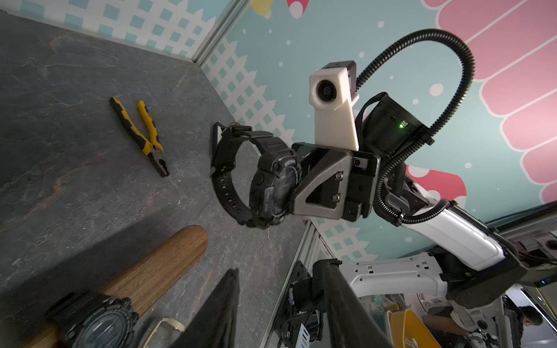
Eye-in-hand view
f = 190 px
Up/down (gripper camera) from the tool axis to the black watch at (277,178): Up.
